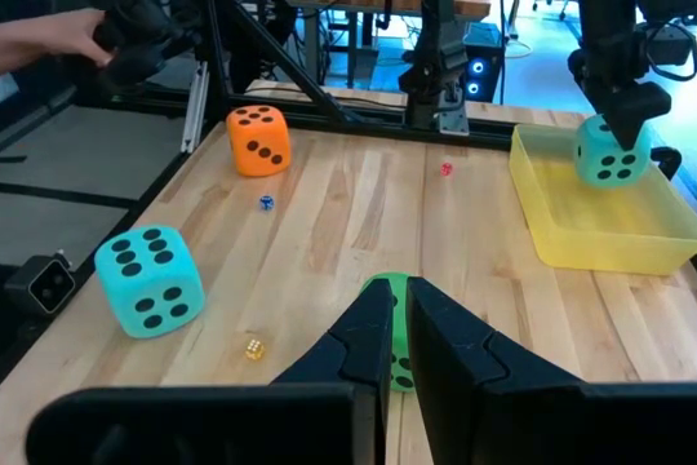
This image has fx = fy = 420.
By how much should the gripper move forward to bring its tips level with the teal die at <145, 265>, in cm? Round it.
Around 25 centimeters to go.
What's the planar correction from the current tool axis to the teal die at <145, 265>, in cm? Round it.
Move 21 centimeters to the left and 11 centimeters down.
